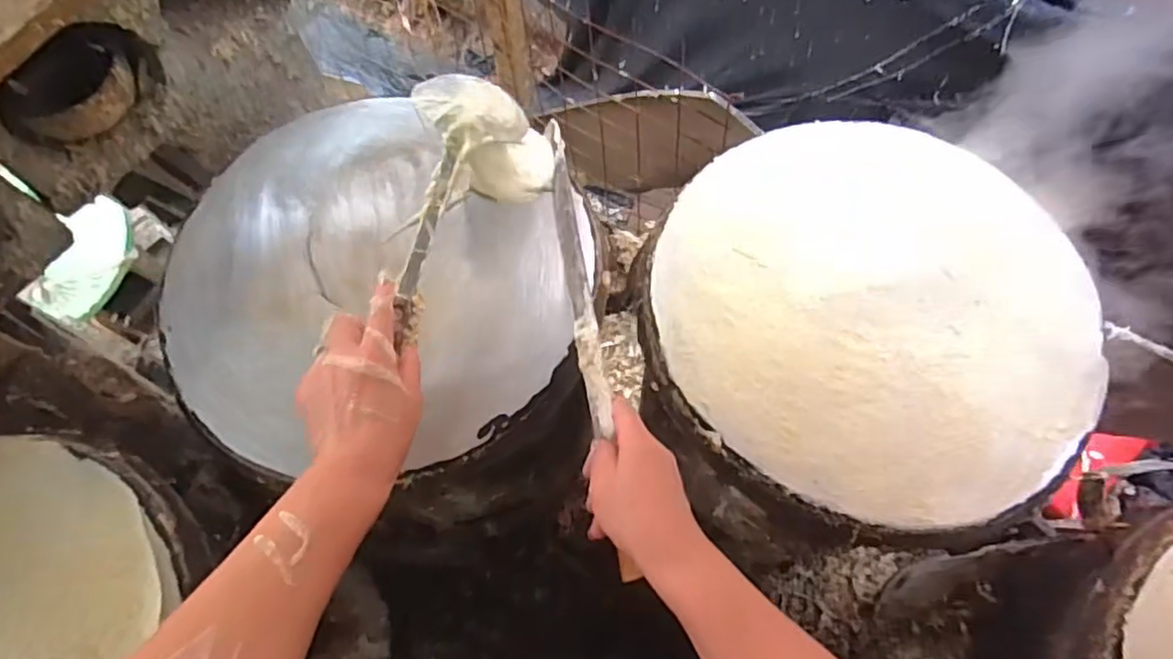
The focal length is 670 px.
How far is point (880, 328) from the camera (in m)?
0.555
